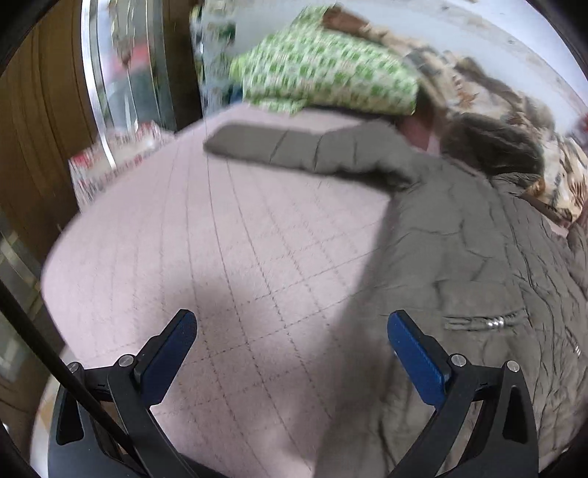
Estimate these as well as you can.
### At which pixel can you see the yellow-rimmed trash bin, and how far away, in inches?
no yellow-rimmed trash bin in this image

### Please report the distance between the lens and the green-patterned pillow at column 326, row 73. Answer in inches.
roughly 17.4 in

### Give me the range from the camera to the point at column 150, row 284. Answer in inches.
roughly 7.7 in

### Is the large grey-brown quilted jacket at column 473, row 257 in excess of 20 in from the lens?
nope

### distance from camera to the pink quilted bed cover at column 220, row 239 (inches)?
roughly 9.5 in

